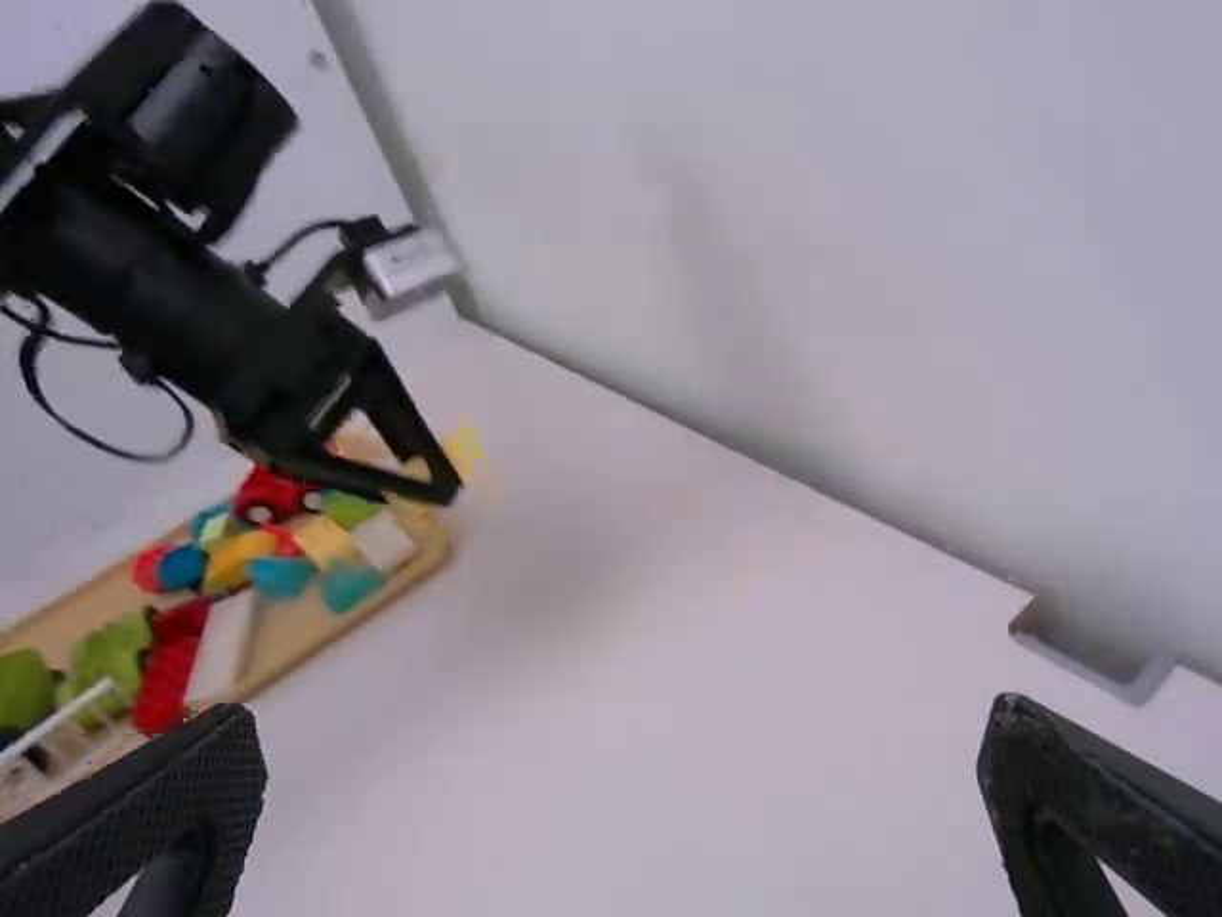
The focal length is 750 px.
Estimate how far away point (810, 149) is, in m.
0.38
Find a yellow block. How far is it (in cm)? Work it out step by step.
Position in the image: (235, 553)
Edges: (203, 589), (261, 531)
Size in the image = sqrt((261 - 203)^2 + (589 - 531)^2) = 82 px
Actual size ≈ 6.1 cm
Depth = focal length * actual size / size in the image = 750 * 6.1 / 82 = 55.8 cm
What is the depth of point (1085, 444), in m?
0.34
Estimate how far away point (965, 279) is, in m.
0.35
